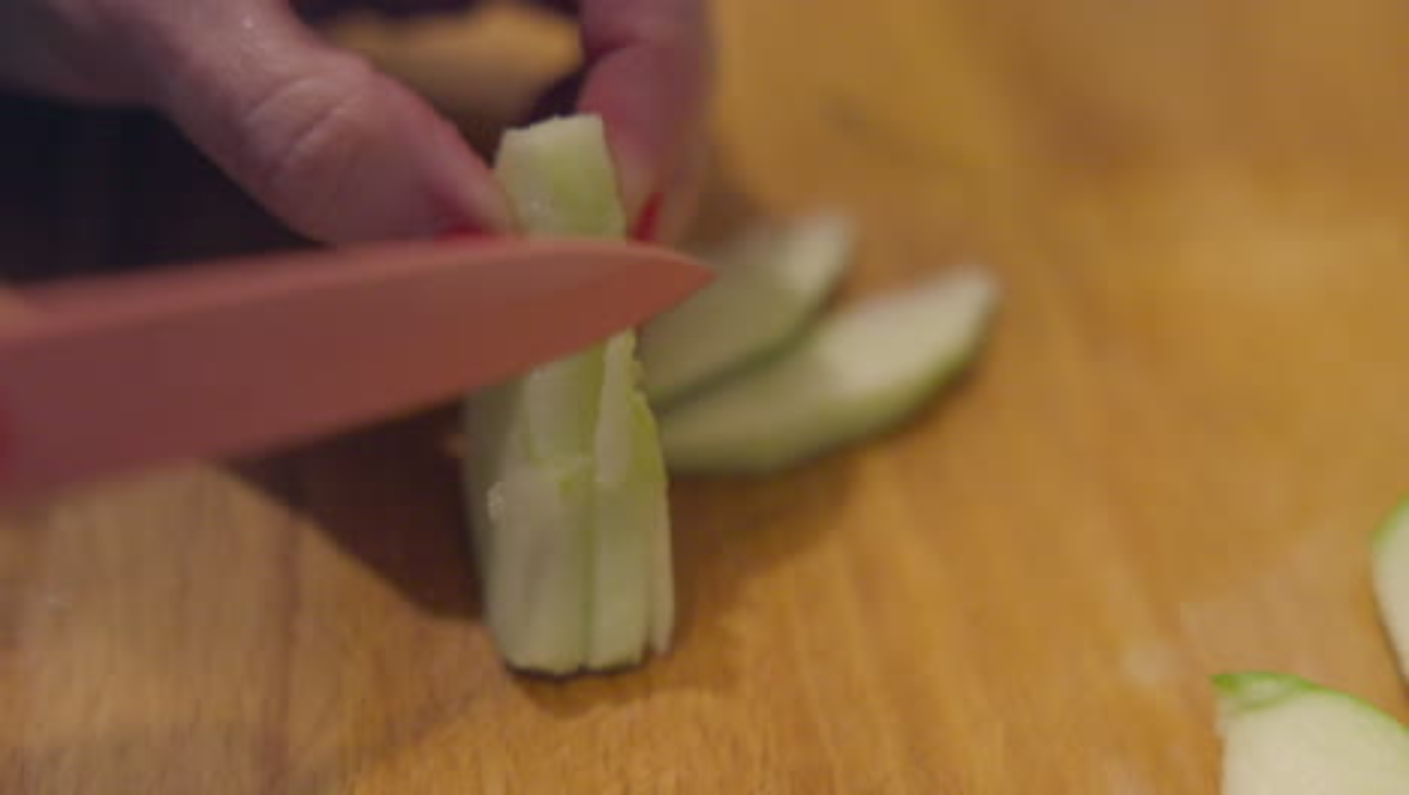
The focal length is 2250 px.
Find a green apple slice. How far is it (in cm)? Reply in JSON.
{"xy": [567, 456], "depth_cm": 24.5}
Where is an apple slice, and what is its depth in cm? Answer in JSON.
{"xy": [835, 380], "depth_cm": 28.5}
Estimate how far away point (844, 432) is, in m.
0.282
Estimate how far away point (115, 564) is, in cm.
25.9
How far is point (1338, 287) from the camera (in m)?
0.310
